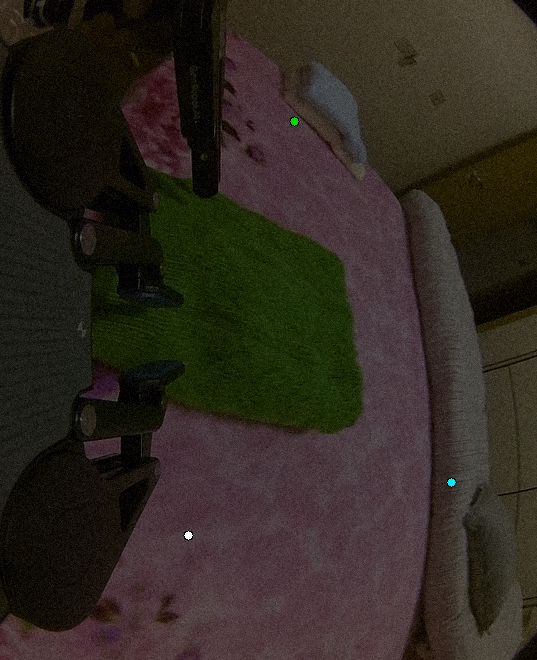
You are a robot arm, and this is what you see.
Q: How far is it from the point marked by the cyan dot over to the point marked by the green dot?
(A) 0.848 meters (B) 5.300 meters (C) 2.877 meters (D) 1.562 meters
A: A
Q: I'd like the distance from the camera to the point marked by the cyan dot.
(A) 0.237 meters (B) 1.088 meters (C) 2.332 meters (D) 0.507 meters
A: D
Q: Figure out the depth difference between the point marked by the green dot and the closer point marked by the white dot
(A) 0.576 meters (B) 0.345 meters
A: B
